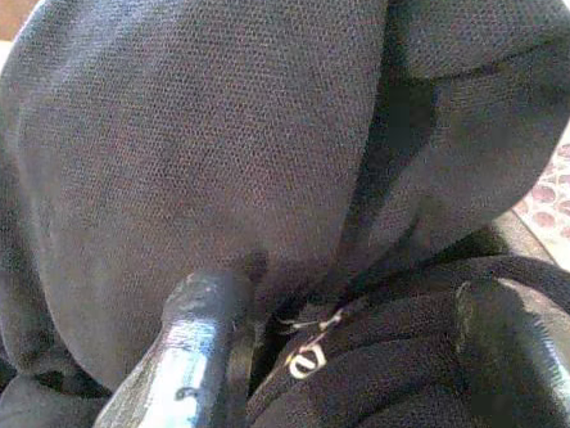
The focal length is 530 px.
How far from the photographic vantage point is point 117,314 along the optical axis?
0.14 meters

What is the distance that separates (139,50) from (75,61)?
0.02 meters

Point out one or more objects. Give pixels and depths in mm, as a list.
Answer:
- black knit garment [280, 135]: 92 mm

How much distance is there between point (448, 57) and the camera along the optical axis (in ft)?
0.27

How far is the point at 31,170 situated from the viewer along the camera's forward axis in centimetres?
13.1

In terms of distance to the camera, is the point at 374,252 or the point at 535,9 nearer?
the point at 535,9

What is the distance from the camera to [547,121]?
3.66 inches

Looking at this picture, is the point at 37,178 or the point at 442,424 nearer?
the point at 442,424

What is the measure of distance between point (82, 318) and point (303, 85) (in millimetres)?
100

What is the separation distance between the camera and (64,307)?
0.499ft

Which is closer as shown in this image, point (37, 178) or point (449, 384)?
point (449, 384)

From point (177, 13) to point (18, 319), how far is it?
13.0 centimetres

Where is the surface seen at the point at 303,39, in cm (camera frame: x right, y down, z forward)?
(0.3, -2.7, 8.4)

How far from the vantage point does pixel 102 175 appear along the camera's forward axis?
11.6cm

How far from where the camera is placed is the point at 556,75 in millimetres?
85

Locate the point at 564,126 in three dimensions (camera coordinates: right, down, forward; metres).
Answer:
(0.051, -0.016, 0.094)

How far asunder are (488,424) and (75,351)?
0.13 metres

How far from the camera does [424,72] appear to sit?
85 millimetres
